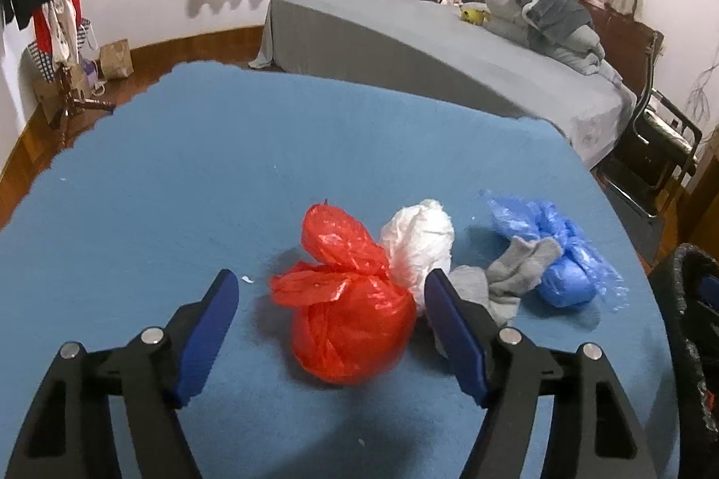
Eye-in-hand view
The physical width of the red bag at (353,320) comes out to 5 cm.
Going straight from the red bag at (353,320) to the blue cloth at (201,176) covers 17 cm.
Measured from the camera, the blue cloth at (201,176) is 23 cm away.
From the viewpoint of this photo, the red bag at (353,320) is 12 cm away.
